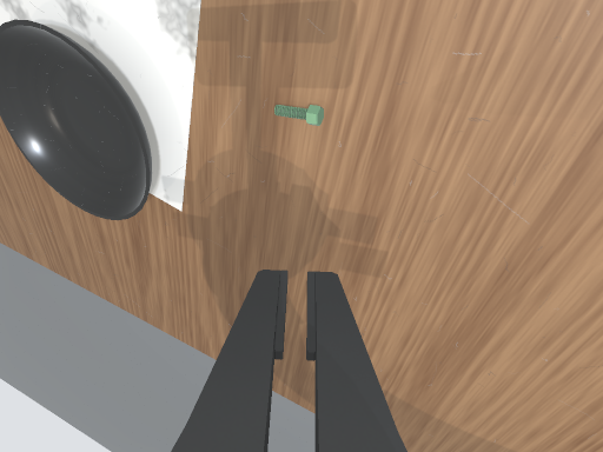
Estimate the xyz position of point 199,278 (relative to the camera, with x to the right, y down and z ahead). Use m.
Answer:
(-0.088, 0.045, 0.348)

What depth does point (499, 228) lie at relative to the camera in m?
0.20

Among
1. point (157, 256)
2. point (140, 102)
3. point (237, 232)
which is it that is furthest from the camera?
point (157, 256)

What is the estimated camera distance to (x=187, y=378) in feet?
7.22

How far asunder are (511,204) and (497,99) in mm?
52

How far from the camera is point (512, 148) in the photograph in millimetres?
181

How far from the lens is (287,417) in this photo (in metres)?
1.94

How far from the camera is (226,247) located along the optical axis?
30.9cm

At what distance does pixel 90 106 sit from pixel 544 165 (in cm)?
28.1

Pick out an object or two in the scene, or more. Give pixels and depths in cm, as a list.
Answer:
- bowl (73, 121): 29.8 cm
- bolt (302, 113): 20.9 cm

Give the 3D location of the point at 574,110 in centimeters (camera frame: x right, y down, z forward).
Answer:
(11.0, -4.7, 16.3)

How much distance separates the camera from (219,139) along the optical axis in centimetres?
25.2

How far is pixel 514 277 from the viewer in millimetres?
216

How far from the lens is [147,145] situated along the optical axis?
0.25m

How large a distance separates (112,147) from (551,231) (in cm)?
28.5

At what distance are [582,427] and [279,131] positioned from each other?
263mm

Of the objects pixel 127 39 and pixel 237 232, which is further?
pixel 237 232

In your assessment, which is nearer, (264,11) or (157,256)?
(264,11)
